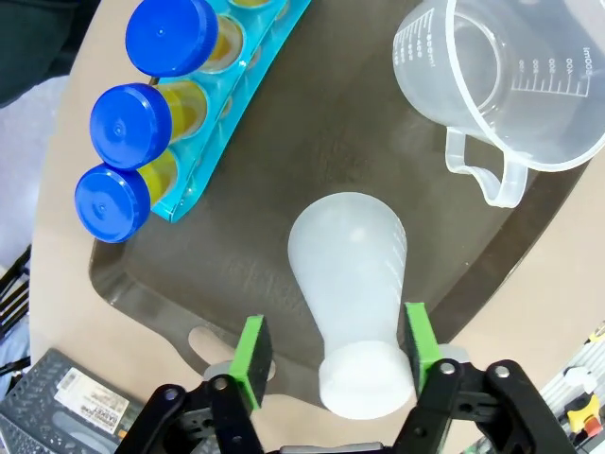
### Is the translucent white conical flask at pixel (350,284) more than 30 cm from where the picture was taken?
no

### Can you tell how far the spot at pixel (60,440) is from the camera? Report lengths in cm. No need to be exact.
24 cm

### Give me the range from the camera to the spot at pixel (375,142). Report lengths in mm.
221 mm

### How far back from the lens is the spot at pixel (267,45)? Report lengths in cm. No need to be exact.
18 cm

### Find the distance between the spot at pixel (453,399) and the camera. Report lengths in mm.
81 mm

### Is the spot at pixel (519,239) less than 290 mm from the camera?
yes

